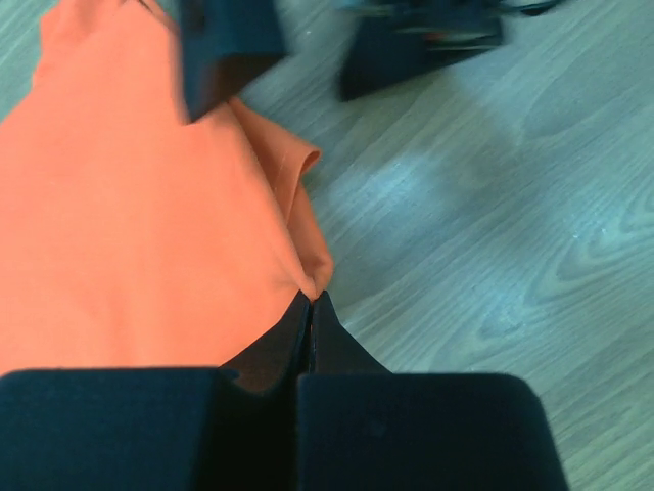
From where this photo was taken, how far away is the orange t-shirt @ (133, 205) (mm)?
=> 209mm
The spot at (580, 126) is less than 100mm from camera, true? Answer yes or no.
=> no
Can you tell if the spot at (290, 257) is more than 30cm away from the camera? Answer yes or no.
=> no
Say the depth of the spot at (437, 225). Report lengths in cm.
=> 21.2cm
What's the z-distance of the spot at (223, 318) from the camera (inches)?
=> 8.1in
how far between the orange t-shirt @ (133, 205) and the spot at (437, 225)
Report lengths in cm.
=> 16.1cm
